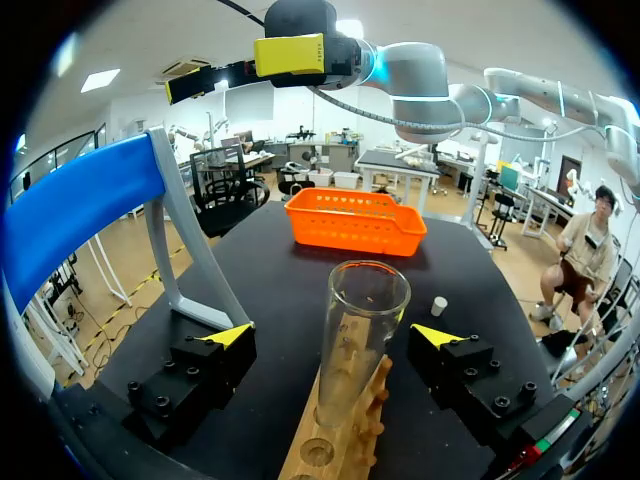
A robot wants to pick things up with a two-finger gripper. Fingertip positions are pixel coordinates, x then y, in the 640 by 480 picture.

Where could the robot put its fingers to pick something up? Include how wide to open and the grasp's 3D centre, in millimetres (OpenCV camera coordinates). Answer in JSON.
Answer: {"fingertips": [[425, 305], [447, 316]], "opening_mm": 42, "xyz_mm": [169, 97, 296]}

